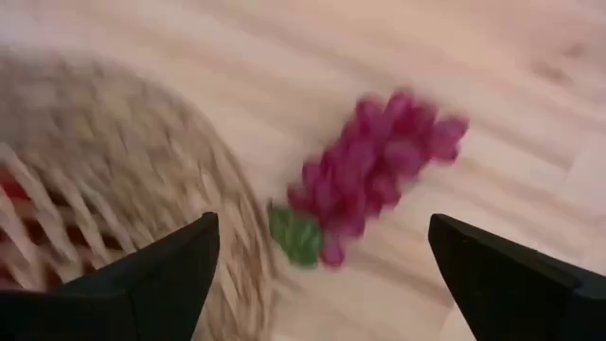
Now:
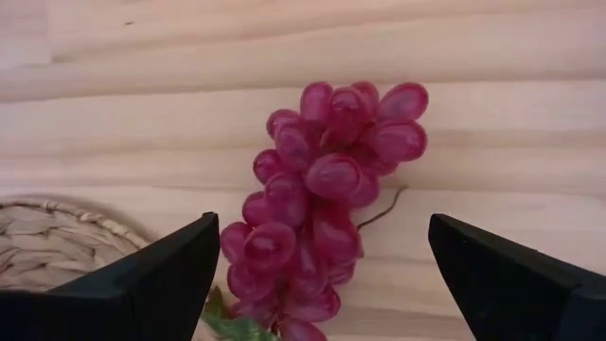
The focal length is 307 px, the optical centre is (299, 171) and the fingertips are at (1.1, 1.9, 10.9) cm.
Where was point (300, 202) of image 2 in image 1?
[370, 163]
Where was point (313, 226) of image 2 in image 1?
[373, 181]
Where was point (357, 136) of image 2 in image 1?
[421, 136]
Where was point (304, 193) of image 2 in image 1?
[374, 158]
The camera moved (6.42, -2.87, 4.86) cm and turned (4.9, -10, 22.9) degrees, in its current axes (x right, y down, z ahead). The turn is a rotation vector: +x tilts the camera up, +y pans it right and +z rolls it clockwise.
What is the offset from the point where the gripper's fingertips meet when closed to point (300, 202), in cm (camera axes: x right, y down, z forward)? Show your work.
Match in image 1: (370, 163)
Lens distortion: small
Corrected for the turn = (370, 163) rotated by (-4.9, 10, -22.9) degrees = (424, 149)
Shift in x = 424 - 300 = 124 px
Pixels from centre = 424 - 299 = 125 px
Depth = (focal length * move right - pixels from centre * move ahead) / shift = (307 * 6.42 - 125 * 4.86) / 124 = (1970.94 - 607.5) / 124 = 1363.44 / 124 = 11.0 cm
Right of the camera = (x - centre x) * depth / focal length = (300 - 299) * 11.0 / 307 = 0.0 cm
Down from the camera = (y - centre y) * depth / focal length = (202 - 171) * 11.0 / 307 = 1.1 cm
Offset = (right, down, depth) - fingertips = (0.0, 1.1, 11.0) - (1.1, 1.9, 10.9) = (-1.1, -0.8, 0.1) cm
Is that point where the fingertips would close? yes
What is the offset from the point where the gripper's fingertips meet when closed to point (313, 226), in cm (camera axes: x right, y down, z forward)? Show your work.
Match in image 1: (373, 181)
Lens distortion: small
Corrected for the turn = (373, 181) rotated by (-4.9, 10, -22.9) degrees = (435, 166)
Shift in x = 435 - 313 = 122 px
Pixels from centre = 435 - 299 = 136 px
Depth = (focal length * move right - pixels from centre * move ahead) / shift = (307 * 6.42 - 136 * 4.86) / 122 = (1970.94 - 660.96) / 122 = 1309.98 / 122 = 10.7 cm
Right of the camera = (x - centre x) * depth / focal length = (313 - 299) * 10.7 / 307 = 0.5 cm
Down from the camera = (y - centre y) * depth / focal length = (226 - 171) * 10.7 / 307 = 1.9 cm
Offset = (right, down, depth) - fingertips = (0.5, 1.9, 10.7) - (1.1, 1.9, 10.9) = (-0.6, 0.0, -0.2) cm
Is that point where the fingertips would close? yes
